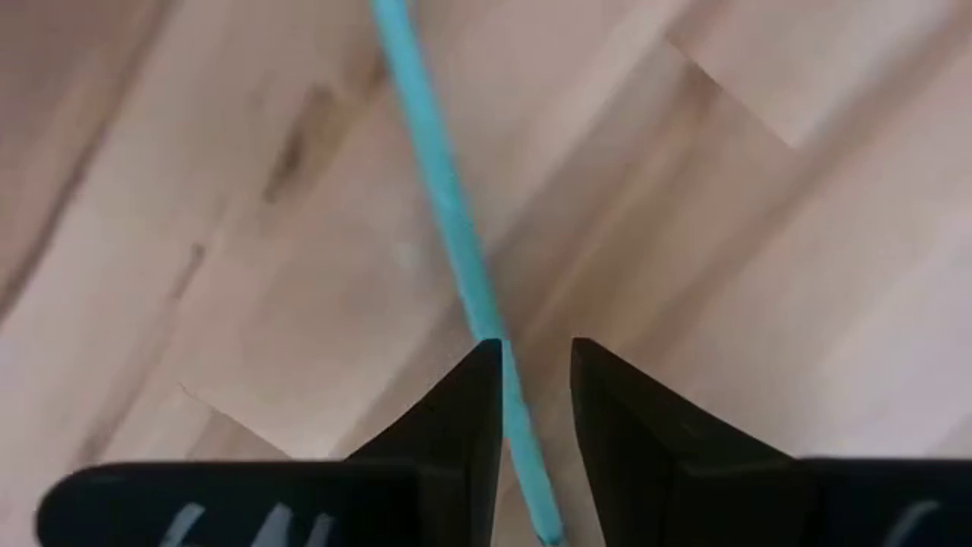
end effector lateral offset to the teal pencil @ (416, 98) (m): left 0.03
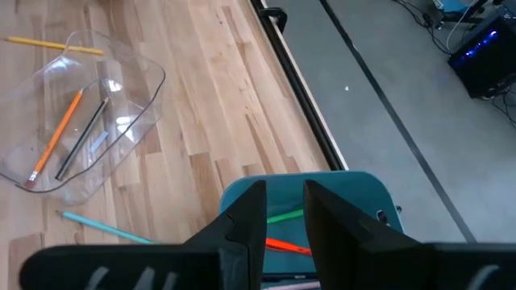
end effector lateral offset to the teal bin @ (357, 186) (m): right 0.15
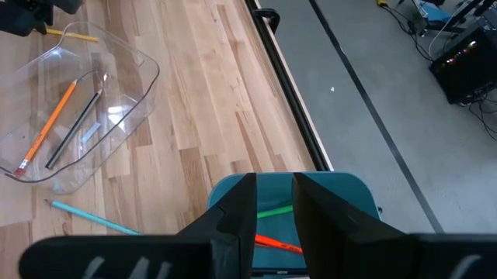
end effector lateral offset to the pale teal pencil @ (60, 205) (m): left 0.30
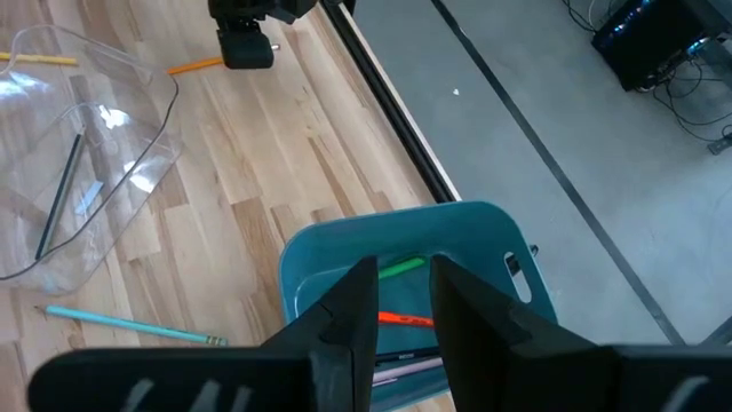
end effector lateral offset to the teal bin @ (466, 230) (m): right 0.11
